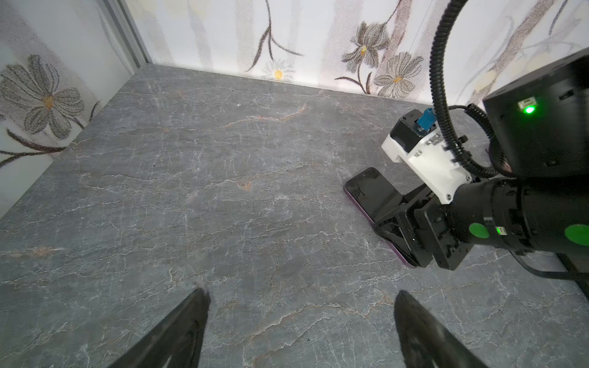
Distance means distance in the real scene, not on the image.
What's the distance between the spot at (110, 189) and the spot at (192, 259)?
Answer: 160 mm
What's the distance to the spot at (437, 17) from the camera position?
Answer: 403 mm
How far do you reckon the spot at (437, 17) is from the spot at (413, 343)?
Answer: 535 mm
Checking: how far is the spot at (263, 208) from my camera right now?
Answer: 296 mm
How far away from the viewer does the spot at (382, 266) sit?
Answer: 270 mm
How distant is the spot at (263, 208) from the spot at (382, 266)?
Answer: 175 mm
